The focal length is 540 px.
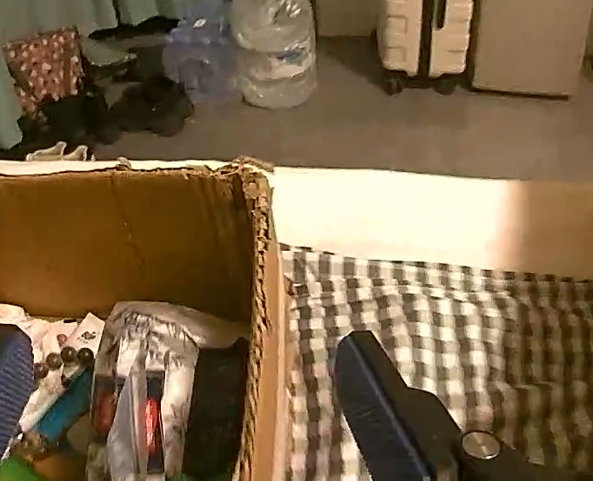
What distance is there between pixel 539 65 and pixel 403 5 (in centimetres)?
54.4

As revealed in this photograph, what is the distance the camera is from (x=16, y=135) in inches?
59.51

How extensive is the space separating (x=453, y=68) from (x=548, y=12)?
1.275 feet

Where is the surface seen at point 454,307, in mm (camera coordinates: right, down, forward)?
(113, 48, 366)

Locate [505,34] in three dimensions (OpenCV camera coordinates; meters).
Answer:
(0.714, -0.648, 1.573)

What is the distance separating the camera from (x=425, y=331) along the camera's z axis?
1.163 feet

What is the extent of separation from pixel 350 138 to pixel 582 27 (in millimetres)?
910

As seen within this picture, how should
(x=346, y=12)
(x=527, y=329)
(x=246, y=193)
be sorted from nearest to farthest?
(x=246, y=193), (x=527, y=329), (x=346, y=12)

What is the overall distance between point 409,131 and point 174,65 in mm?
755

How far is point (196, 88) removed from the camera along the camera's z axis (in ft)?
5.368

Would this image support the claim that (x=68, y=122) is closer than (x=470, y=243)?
No

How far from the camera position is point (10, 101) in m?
1.509

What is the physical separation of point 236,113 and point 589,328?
1.375m

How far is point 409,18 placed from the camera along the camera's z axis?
1538mm

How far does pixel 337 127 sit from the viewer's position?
1550 millimetres

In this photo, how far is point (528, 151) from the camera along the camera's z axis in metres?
1.511

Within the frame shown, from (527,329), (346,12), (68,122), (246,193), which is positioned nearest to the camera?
(246,193)

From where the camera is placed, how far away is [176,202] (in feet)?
0.939

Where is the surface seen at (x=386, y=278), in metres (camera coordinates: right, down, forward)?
(0.065, 0.027, 0.381)

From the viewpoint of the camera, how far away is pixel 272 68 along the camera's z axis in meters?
1.569

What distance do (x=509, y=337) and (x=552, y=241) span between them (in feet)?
0.392

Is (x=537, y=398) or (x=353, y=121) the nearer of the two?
(x=537, y=398)

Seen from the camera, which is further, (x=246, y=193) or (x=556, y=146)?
(x=556, y=146)
